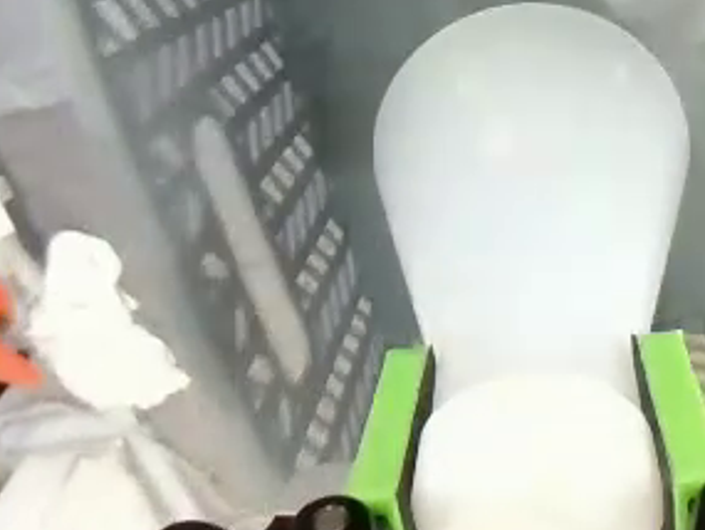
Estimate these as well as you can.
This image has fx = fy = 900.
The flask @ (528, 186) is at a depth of 177 millimetres.
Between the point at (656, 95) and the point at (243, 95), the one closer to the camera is the point at (656, 95).
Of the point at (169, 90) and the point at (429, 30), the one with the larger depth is the point at (429, 30).
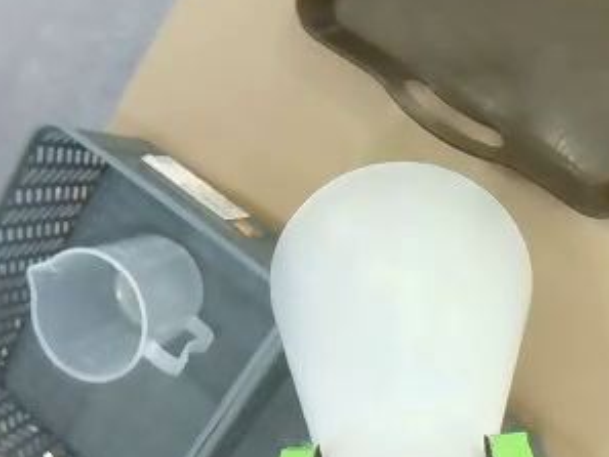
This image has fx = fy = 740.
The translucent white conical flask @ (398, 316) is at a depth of 172 millimetres.
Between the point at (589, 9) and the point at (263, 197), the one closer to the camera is the point at (589, 9).
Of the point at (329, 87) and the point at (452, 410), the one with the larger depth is the point at (329, 87).
